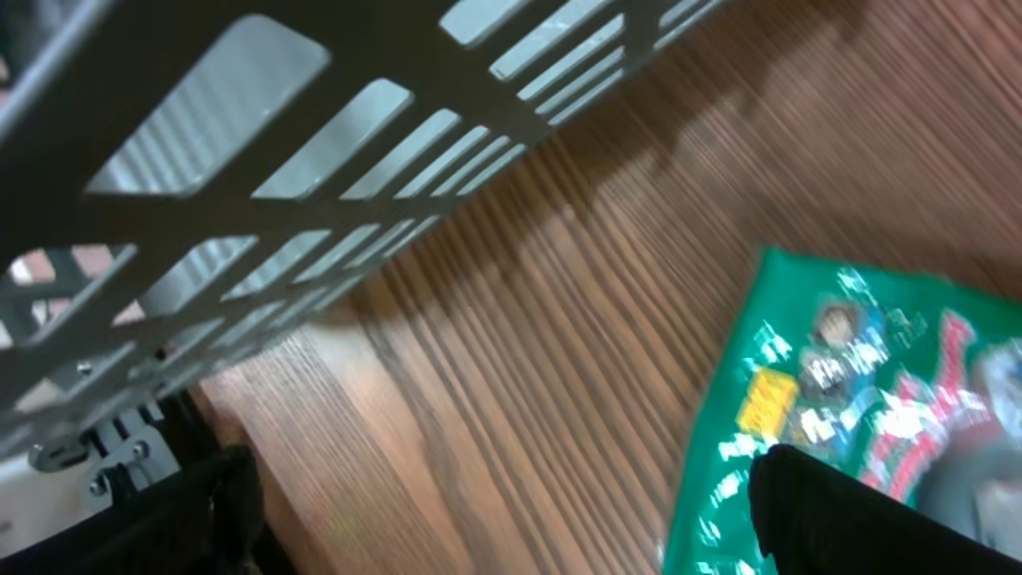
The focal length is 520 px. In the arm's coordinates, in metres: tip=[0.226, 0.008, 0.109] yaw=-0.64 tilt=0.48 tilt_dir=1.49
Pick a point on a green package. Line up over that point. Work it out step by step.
Green package: pixel (871, 366)
Going straight down, the gripper lands at: (589, 355)
Gap right in the picture ≈ 0.092 m
Gap up in the picture ≈ 0.007 m (measured parallel to the ground, though from here the point appears below the landing spot)
Picture right, in the arm's axes = (cos(yaw), sin(yaw)) = (cos(-0.64), sin(-0.64)) = (0.802, -0.597)
Picture up, in the arm's axes = (-sin(yaw), cos(yaw)) = (0.597, 0.802)
Move = gap right × picture right + gap up × picture up = 0.092 × (0.802, -0.597) + 0.007 × (0.597, 0.802) = (0.078, -0.049) m
Goal = tip + move = (0.226, 0.008) + (0.078, -0.049) = (0.304, -0.041) m
Distance to move = √(0.078² + (-0.049)²) = 0.092 m
Lined up before the move (within 0.02 m)? 0.092 ≥ 0.02, so no
